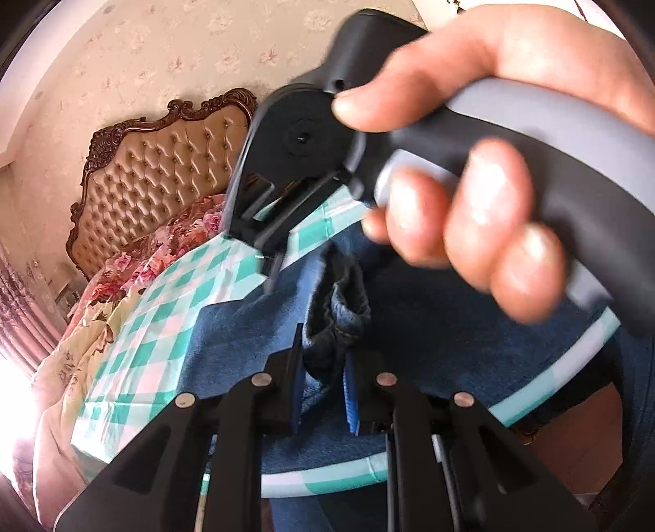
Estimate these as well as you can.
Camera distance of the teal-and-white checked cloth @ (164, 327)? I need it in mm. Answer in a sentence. The teal-and-white checked cloth @ (164, 327) lies at roughly 372 millimeters from the camera.
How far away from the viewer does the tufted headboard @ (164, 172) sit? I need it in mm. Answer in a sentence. Along the camera's viewing axis, the tufted headboard @ (164, 172) is 1297 millimeters out.
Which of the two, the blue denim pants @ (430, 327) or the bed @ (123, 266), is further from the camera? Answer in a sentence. Between the bed @ (123, 266) and the blue denim pants @ (430, 327), the one that lies farther from the camera is the bed.
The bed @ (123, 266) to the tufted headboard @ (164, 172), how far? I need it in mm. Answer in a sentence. A string stretched from the bed @ (123, 266) to the tufted headboard @ (164, 172) would measure 657 millimeters.
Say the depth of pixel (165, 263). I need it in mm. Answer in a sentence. The distance from the camera to pixel (165, 263) comes out to 799 millimeters.
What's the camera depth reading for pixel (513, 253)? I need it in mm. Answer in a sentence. From where the picture was taken, pixel (513, 253) is about 42 millimeters away.
